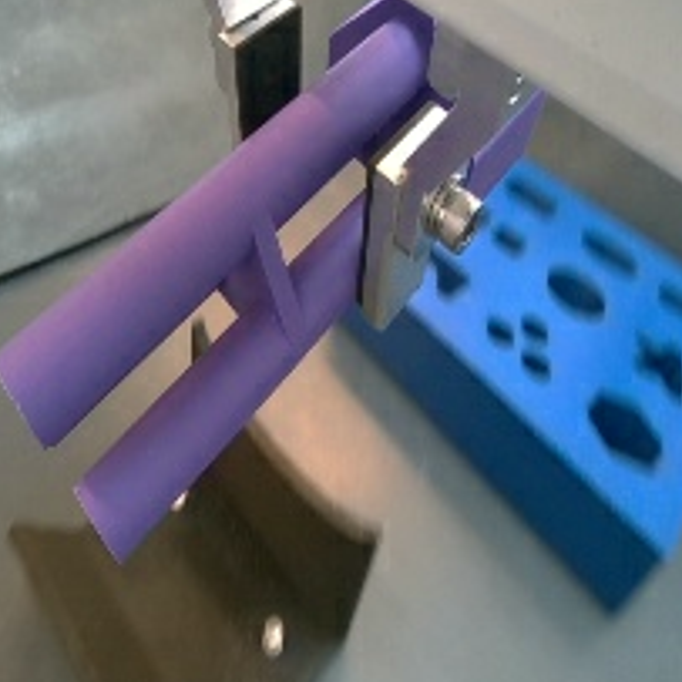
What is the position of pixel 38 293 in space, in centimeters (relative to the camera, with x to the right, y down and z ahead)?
(-21.2, -2.5, 35.0)

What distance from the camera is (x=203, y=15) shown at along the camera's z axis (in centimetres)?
46.8

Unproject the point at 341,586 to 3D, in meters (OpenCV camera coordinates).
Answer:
(0.000, 0.083, 0.237)

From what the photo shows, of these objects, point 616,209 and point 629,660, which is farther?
point 616,209

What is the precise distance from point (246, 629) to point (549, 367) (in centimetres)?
21.4

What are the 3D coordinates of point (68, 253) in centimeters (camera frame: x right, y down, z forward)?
(-20.5, -4.9, 37.9)

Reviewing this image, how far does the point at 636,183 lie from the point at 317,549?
434 millimetres

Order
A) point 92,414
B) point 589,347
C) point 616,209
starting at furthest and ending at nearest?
point 616,209 → point 589,347 → point 92,414

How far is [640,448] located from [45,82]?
0.45 metres

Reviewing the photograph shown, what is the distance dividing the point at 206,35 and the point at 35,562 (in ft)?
1.25

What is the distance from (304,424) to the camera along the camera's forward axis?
13.17 inches

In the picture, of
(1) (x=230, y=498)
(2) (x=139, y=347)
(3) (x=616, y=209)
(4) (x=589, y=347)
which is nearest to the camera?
(2) (x=139, y=347)

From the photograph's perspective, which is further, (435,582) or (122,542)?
(435,582)

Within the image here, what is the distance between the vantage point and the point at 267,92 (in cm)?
14.3

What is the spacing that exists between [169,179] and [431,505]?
288 millimetres

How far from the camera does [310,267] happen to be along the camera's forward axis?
0.12m

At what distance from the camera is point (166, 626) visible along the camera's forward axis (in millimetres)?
239

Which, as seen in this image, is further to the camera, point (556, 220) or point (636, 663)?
point (556, 220)

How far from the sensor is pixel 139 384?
1.063 ft

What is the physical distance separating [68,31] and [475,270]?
339 mm

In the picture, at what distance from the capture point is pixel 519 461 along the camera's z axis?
1.037ft

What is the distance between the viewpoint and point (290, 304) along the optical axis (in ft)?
0.37

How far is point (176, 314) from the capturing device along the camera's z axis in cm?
9.9
